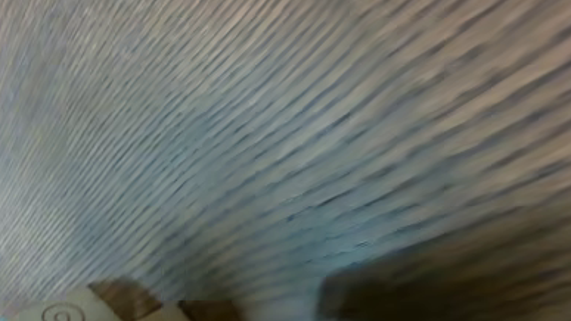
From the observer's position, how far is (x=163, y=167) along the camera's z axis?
12.3 cm

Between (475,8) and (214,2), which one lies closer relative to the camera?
(475,8)

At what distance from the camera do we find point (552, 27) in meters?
0.070

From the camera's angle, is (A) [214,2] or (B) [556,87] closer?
(B) [556,87]

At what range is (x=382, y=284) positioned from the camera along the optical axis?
0.300 ft

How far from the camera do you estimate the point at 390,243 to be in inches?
3.52

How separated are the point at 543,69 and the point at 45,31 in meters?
0.137

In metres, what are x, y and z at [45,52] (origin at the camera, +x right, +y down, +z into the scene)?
(-0.076, -0.034, 0.148)

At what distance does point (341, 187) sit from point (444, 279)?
0.025 metres

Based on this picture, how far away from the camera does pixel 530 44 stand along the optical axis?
7.1 cm

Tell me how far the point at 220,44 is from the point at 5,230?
144 mm

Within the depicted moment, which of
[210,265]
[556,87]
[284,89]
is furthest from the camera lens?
[210,265]

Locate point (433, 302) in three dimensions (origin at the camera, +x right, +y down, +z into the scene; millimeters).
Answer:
(26, 25, 86)

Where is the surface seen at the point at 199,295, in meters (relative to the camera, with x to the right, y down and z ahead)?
(-0.023, 0.036, 0.123)

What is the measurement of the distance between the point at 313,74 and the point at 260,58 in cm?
1.3

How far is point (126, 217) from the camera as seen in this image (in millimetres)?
137

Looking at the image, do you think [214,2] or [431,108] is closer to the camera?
[431,108]

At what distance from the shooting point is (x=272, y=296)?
10.9cm

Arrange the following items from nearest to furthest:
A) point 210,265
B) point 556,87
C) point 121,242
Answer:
point 556,87 < point 210,265 < point 121,242

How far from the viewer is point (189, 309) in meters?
0.127

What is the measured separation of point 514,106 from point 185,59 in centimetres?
7.1

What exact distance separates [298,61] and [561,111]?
4.5 centimetres

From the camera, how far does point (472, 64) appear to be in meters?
0.077
